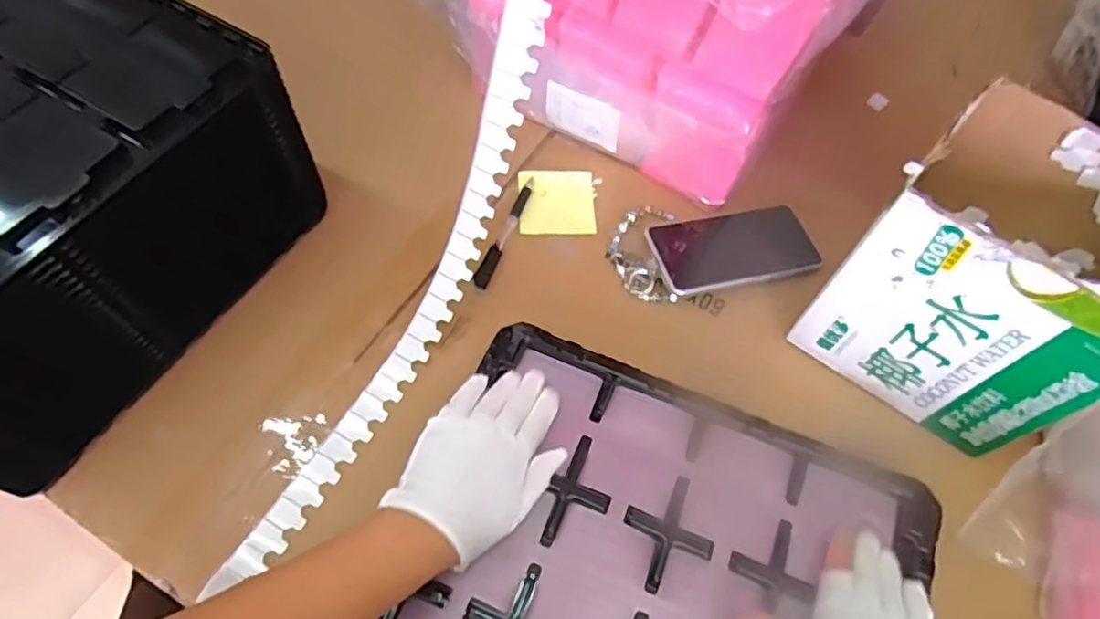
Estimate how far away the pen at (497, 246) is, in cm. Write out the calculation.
Edge pixels: (533, 182), (476, 287)
Physical size parallel to the image plane ≈ 11.7 cm
Size in the image = √((533 - 476)² + (287 - 182)²) = 119 px
Focal length ≈ 640 px
Distance = focal length × physical size / size in the image = 640 × 11.7 / 119 = 62.9 cm
